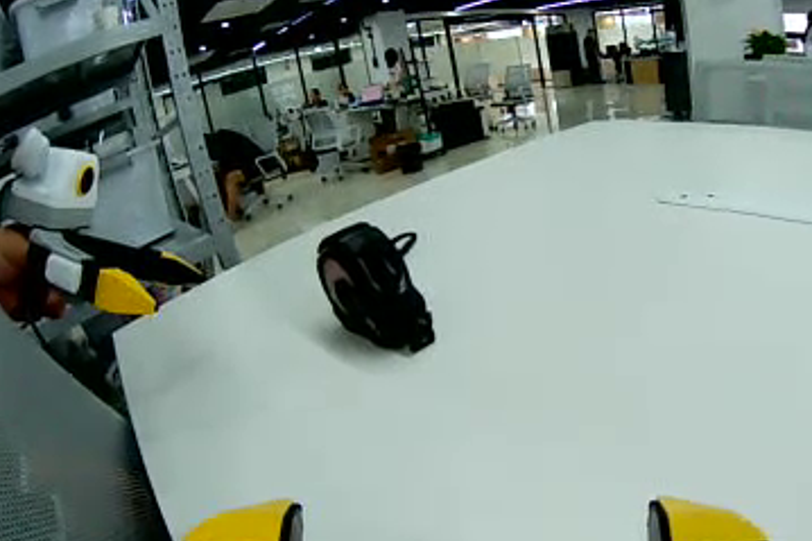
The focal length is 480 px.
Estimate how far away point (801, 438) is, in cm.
19.5
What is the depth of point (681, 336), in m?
0.30
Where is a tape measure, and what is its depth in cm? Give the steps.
Position in the image: (374, 286)
Edge pixels: (359, 222), (385, 346)
Apparent size = √((385 − 359)² + (346 − 222)²) = 127 px
Actual size ≈ 9.5 cm
Depth = focal length × actual size / apparent size = 480 × 9.5 / 127 = 35.9 cm
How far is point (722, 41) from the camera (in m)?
4.23
